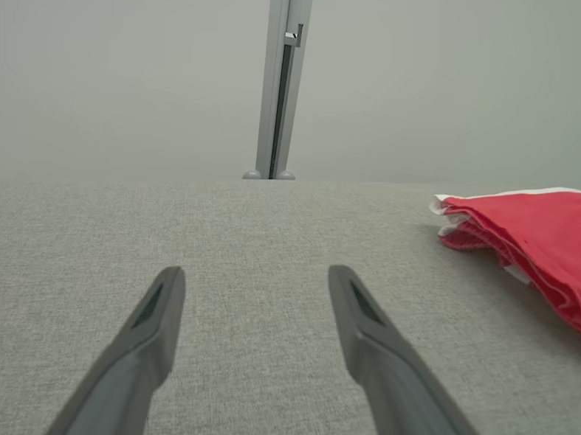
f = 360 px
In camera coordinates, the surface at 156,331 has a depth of 7.4 centimetres.
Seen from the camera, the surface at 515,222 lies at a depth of 26.0 centimetres.
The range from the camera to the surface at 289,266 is 25.0 centimetres.
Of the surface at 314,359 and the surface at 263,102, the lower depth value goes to the surface at 314,359.
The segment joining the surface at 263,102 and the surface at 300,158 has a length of 13.7 centimetres.
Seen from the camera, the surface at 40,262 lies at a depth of 22.1 centimetres.
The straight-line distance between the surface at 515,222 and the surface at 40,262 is 32.3 centimetres.
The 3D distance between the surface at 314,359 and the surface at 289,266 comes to 7.8 centimetres.
